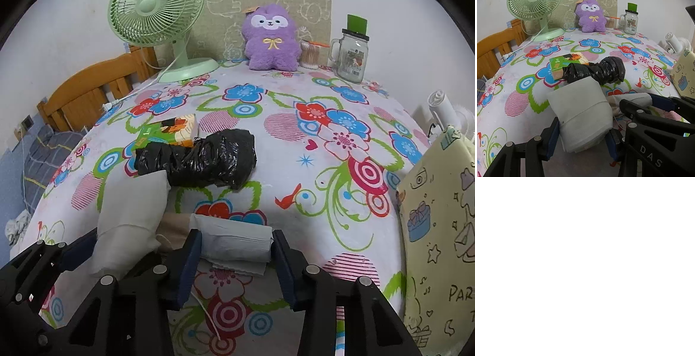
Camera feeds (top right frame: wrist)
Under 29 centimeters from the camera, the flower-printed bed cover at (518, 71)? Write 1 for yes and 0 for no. 1
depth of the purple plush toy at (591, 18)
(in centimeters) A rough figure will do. 38 centimeters or so.
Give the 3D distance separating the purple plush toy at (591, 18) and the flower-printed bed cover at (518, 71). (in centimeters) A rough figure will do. roughly 39 centimeters
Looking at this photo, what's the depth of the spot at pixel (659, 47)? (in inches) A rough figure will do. 14 inches, roughly.
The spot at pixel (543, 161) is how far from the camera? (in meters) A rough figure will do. Maybe 0.09 meters.
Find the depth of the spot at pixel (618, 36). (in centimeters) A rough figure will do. The camera is 39 centimeters from the spot at pixel (618, 36).
